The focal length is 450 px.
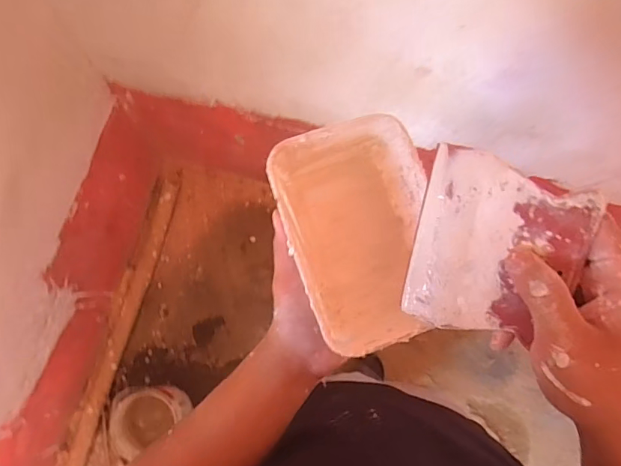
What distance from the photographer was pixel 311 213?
393 mm

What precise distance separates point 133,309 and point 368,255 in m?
1.180

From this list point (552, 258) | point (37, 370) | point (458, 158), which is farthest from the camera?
point (37, 370)

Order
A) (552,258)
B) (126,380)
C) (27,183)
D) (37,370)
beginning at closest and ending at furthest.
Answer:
(552,258), (27,183), (37,370), (126,380)

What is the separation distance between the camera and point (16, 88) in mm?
872

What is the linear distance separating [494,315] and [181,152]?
1364 millimetres

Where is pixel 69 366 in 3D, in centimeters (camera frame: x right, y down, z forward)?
(-68.8, 38.3, 127.5)

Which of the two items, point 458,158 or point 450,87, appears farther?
point 450,87

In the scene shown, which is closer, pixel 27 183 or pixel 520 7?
pixel 520 7

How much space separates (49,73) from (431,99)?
0.763 m

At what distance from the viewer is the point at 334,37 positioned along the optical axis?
0.711m

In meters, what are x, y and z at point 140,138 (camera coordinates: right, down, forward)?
(-0.483, -0.268, 1.291)

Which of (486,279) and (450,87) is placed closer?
(486,279)

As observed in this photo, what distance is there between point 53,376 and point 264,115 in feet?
3.025

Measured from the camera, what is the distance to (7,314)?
93.8 cm

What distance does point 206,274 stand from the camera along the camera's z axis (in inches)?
57.77

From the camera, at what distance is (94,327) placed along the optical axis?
1329mm

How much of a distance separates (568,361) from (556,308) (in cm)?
2.8

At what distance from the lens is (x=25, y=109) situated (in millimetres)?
900

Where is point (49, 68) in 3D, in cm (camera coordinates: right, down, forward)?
(-52.8, -33.2, 92.7)

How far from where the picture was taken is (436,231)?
0.311 meters

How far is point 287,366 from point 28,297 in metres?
0.868

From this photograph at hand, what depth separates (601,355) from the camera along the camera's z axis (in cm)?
23.1
